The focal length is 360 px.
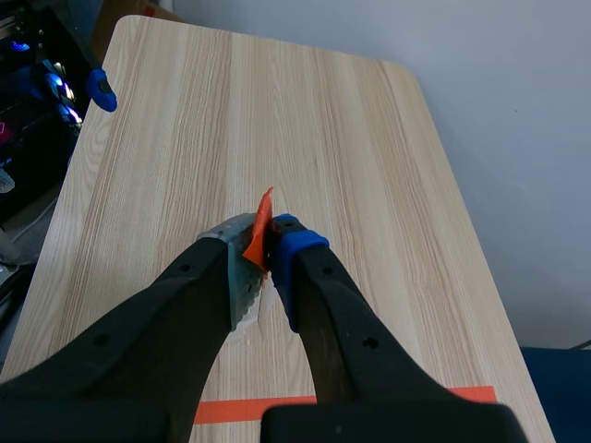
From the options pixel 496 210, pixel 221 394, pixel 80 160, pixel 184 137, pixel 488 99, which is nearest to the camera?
pixel 221 394

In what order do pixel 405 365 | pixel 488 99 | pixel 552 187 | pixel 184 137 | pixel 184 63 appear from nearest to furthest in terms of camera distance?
1. pixel 405 365
2. pixel 184 137
3. pixel 184 63
4. pixel 488 99
5. pixel 552 187

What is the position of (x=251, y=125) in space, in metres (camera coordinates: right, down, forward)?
(-0.080, -0.152, 0.584)

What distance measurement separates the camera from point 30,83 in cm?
114.8

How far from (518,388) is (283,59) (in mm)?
655

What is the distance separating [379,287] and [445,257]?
127 millimetres

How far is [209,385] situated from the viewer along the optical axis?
14.74 inches

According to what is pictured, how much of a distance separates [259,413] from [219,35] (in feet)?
2.134

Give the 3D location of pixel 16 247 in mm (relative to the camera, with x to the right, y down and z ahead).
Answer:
(-831, 83, 1038)

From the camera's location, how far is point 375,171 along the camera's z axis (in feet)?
1.951

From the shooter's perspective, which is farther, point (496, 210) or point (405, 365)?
point (496, 210)

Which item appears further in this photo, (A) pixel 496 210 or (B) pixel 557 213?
(A) pixel 496 210

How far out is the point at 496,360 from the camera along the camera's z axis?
465 mm

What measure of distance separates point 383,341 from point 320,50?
2.527 ft

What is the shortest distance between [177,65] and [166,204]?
0.937ft

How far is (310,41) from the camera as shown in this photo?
0.840 metres

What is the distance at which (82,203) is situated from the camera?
44.5cm

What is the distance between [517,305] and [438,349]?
817mm

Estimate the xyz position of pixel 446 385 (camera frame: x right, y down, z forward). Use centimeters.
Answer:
(17.5, 20.1, 43.3)

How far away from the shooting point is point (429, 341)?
0.458 metres

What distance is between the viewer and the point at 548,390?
77.0 centimetres

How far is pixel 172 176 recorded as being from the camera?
0.497 metres

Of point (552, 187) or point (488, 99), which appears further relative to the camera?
point (552, 187)
